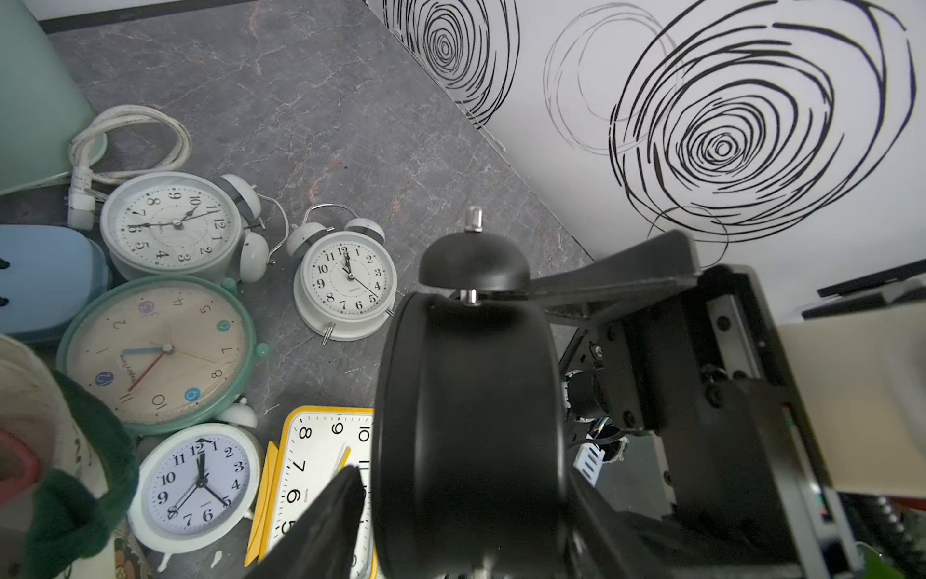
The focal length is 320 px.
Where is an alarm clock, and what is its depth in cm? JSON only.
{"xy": [171, 218], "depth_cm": 31.0}
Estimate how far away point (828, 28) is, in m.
0.358
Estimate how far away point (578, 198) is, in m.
0.638
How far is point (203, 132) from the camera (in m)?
0.394
